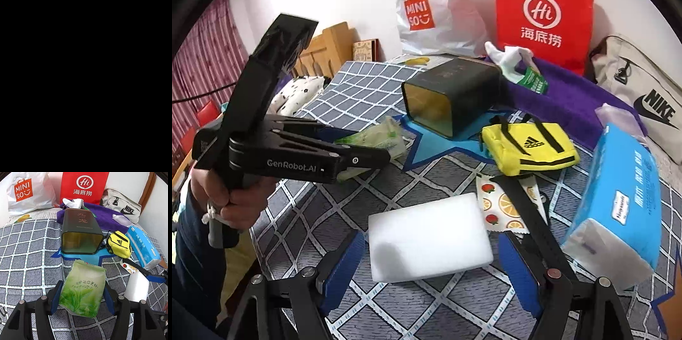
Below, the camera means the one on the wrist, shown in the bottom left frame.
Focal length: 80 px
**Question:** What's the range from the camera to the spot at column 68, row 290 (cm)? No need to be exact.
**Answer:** ~9 centimeters

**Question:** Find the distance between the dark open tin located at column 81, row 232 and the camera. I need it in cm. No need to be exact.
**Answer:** ~13 centimeters

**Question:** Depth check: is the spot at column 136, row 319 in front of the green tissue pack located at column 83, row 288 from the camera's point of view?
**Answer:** yes

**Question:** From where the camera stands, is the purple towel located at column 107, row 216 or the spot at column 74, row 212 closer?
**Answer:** the spot at column 74, row 212

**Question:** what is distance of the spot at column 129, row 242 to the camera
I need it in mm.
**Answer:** ~224 millimeters

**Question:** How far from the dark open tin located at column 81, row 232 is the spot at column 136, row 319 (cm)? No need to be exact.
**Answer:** ~15 centimeters

